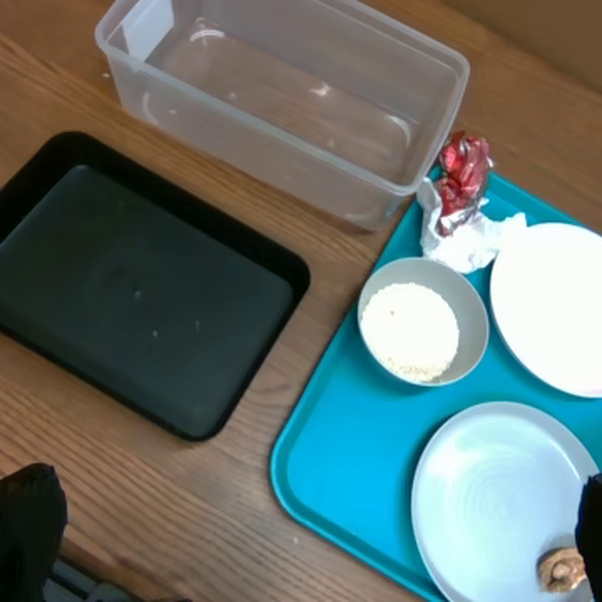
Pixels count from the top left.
Input: How broad is the red-and-silver wrapper?
Output: 4.7 cm
